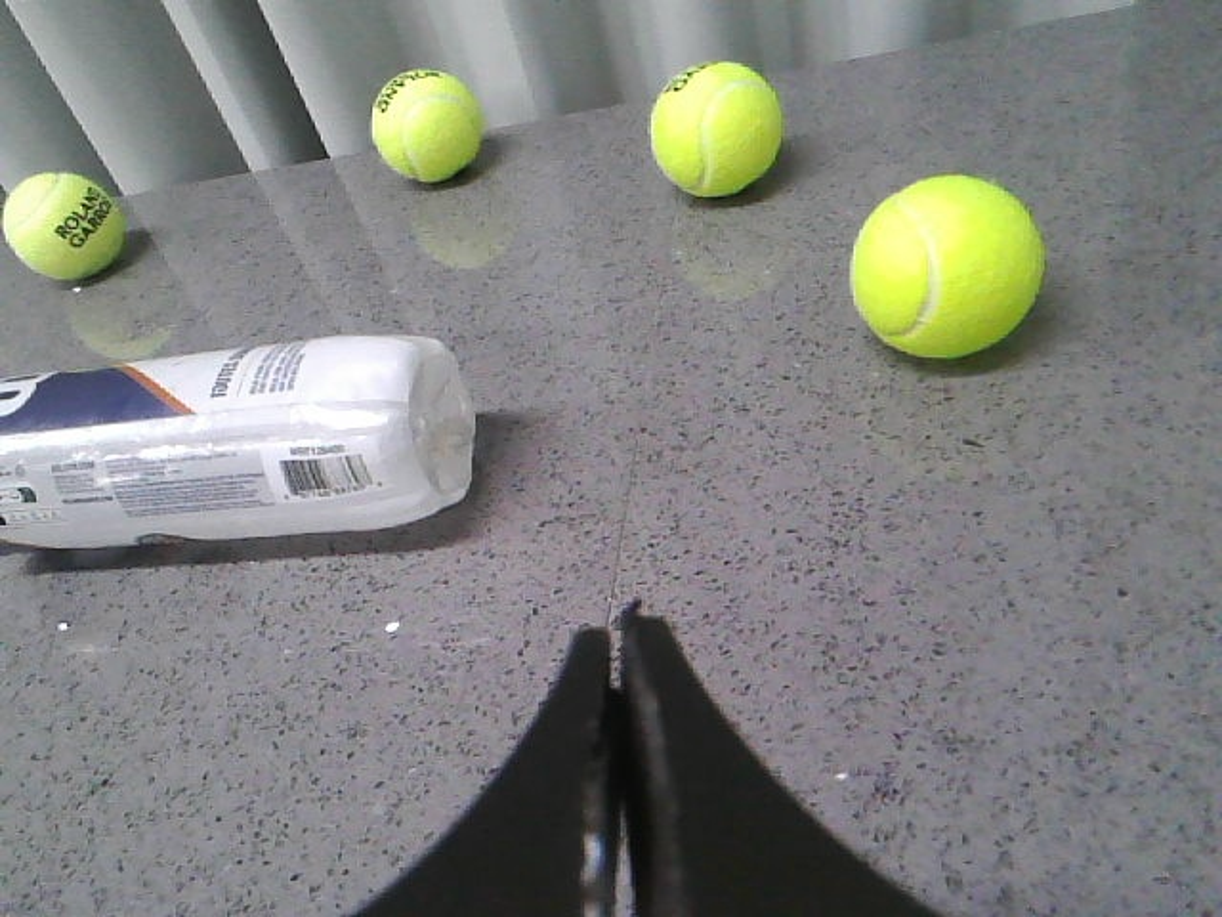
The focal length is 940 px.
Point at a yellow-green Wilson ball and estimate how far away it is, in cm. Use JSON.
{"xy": [718, 119], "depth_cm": 45.7}
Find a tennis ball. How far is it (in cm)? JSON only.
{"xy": [948, 256], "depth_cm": 32.6}
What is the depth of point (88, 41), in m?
0.67
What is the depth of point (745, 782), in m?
0.08
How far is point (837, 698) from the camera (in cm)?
26.9
